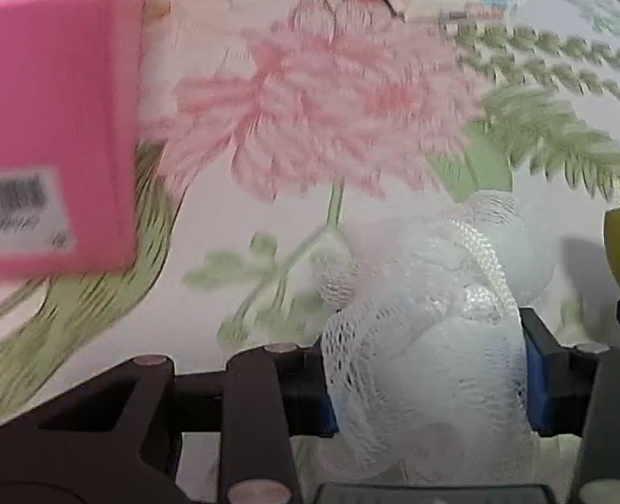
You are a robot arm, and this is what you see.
Input: Which is nearer to us in this shot, the surface at 264,139 or the surface at 248,268?
(A) the surface at 248,268 (B) the surface at 264,139
Output: (A) the surface at 248,268
Input: What's nearer the camera in this picture, the surface at 215,243 or the surface at 303,90?
(A) the surface at 215,243 (B) the surface at 303,90
Output: (A) the surface at 215,243
Input: What distance is there between the surface at 248,268 and the surface at 303,90?
(A) 4.3 cm (B) 6.8 cm (C) 10.7 cm (D) 2.8 cm
Output: (C) 10.7 cm
Input: What's the distance from my viewpoint to the surface at 433,316?
(A) 25.8 cm (B) 6.0 cm (C) 12.4 cm (D) 53.6 cm
Output: (C) 12.4 cm
Input: Please report the distance between the lens and the surface at 295,208.
(A) 23.7 cm (B) 43.8 cm (C) 12.8 cm
Output: (A) 23.7 cm
Input: Need depth of the surface at 345,182 from the camera.
(A) 25.0 cm (B) 11.7 cm
Output: (A) 25.0 cm
Input: I want to know how far the surface at 433,316 is from the surface at 215,243.
(A) 5.8 cm (B) 11.6 cm
Output: (B) 11.6 cm
